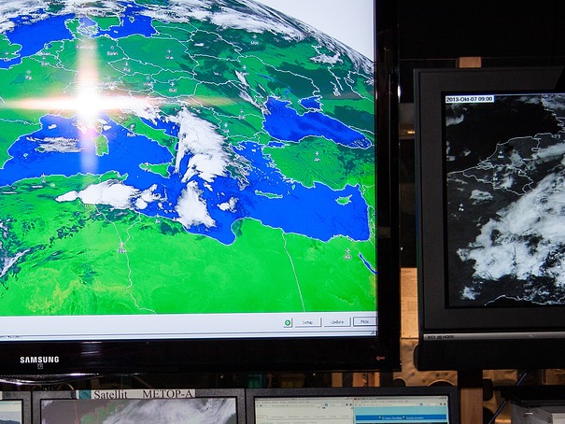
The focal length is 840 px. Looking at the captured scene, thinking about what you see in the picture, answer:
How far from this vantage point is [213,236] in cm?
200

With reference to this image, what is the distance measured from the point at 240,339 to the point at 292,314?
0.14m

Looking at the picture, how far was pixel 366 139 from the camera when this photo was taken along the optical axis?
2.09 metres

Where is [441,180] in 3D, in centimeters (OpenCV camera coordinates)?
(36, -7, 202)

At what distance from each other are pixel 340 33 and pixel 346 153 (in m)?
0.30

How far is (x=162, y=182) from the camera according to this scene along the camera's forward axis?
6.54 ft

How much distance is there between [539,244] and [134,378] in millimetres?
1040

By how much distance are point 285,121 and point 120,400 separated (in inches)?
30.3

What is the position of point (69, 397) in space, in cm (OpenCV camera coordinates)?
(-49, 43, 187)

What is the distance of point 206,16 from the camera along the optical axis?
2061 mm

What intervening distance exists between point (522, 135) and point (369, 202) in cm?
38

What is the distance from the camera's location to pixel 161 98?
6.61 ft

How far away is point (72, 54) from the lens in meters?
2.00

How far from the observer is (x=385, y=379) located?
86.4 inches

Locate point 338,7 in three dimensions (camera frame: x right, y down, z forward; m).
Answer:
(0.13, -0.49, 2.11)

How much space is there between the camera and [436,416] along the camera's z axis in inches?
77.9

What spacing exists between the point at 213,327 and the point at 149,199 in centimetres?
34

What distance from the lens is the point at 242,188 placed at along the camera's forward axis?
6.64 feet
